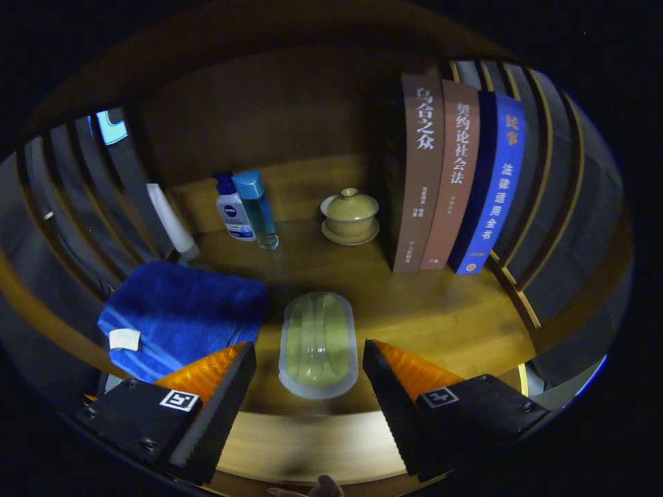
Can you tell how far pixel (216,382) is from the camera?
3.1 inches
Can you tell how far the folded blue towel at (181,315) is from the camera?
7.0 inches
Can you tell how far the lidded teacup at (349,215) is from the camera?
11.5 inches
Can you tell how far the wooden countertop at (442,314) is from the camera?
9.0 inches
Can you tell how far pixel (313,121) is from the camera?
11.0 inches
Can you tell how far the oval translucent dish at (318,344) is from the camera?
6.7 inches
